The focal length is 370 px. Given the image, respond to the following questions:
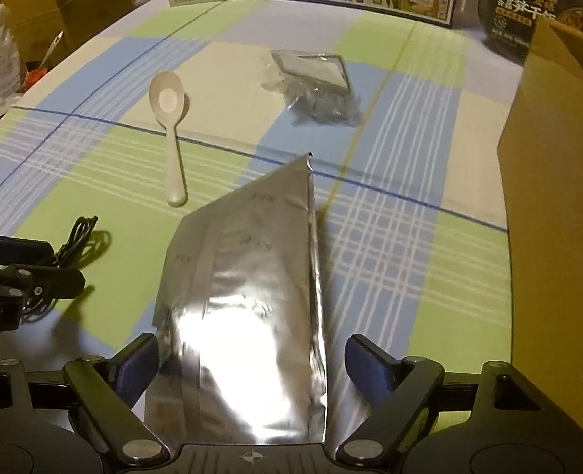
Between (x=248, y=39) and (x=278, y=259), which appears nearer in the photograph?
(x=278, y=259)

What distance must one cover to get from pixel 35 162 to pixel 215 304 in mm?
288

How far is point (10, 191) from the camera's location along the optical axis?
0.888ft

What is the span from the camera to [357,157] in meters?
0.280

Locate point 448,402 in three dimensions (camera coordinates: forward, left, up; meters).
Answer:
(0.082, -0.040, -0.040)

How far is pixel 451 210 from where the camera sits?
9.86 inches

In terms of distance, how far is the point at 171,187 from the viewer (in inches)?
10.32

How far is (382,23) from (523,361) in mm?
437

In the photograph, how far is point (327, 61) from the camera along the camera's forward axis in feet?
1.022

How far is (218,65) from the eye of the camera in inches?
14.56

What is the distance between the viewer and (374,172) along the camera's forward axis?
0.890ft

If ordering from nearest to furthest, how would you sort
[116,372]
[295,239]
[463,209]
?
[116,372] → [295,239] → [463,209]

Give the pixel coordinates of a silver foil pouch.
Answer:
[247,304]

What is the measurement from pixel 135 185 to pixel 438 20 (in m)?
0.447

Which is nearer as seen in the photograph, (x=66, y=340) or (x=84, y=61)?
(x=66, y=340)

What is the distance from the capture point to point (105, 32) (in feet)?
1.512

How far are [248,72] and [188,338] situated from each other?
31.2cm

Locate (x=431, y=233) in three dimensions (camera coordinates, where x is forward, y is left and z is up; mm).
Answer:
(239, -93, 3)

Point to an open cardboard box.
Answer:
(581, 182)
